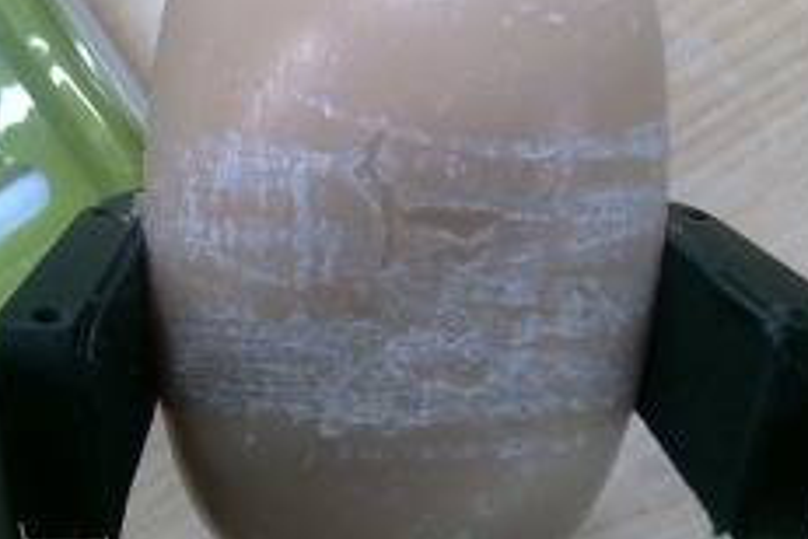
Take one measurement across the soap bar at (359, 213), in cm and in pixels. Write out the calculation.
True size ≈ 5.2 cm
Edges: (145, 213), (662, 213)
Size in the image = 662 - 145 = 517 px
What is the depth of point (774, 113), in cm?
15.2
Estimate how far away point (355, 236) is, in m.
0.069
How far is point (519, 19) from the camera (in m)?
0.068
